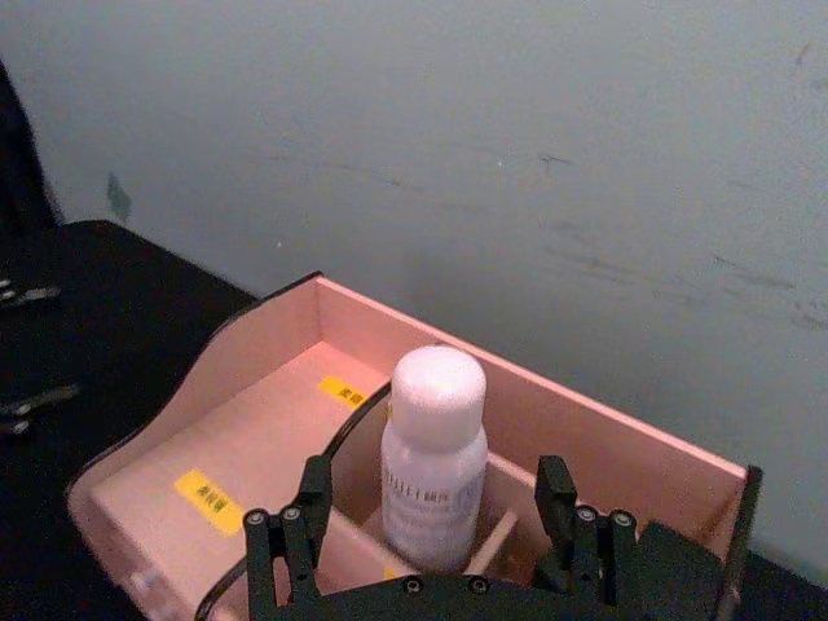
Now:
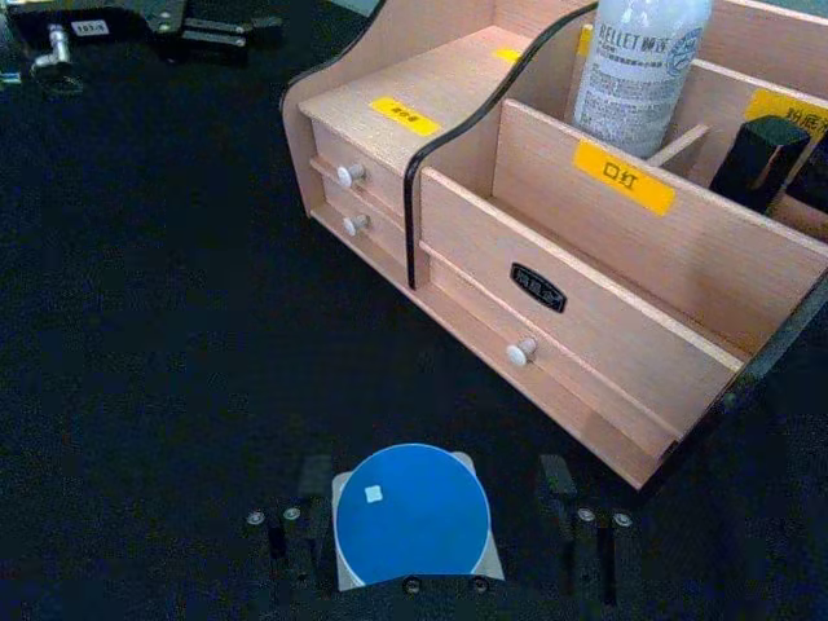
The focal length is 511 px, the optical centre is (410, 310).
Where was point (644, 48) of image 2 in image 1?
[427, 499]
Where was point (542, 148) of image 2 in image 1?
[353, 556]
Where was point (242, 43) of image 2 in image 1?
[23, 427]
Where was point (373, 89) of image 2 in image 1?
[181, 458]
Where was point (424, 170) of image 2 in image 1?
[218, 611]
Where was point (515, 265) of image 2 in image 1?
out of view
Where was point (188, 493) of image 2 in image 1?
out of view
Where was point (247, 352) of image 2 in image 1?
out of view
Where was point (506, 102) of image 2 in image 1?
hidden
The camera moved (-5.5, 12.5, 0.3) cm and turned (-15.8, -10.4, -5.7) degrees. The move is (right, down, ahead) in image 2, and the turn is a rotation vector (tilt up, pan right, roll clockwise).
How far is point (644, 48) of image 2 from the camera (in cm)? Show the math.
In image 1: (427, 499)
Lens distortion: small
Without the rotation = (427, 499) rotated by (15.8, 10.4, 5.7) degrees = (507, 357)
Shift in y = 357 − 48 = 309 px
Pixels from centre = 357 − 310 = 47 px
Depth = (focal length × move down − pixels from centre × move ahead) ÷ shift = (511 × 12.5 − 47 × 0.3) ÷ 309 = (6387.5 − 14.1) ÷ 309 = 6373.4 ÷ 309 = 20.6 cm
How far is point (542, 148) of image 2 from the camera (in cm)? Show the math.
In image 1: (353, 556)
Lens distortion: small
Without the rotation = (353, 556) rotated by (15.8, 10.4, 5.7) degrees = (432, 396)
Shift in y = 396 − 148 = 248 px
Pixels from centre = 396 − 310 = 86 px
Depth = (focal length × move down − pixels from centre × move ahead) ÷ shift = (511 × 12.5 − 86 × 0.3) ÷ 248 = (6387.5 − 25.8) ÷ 248 = 6361.7 ÷ 248 = 25.7 cm
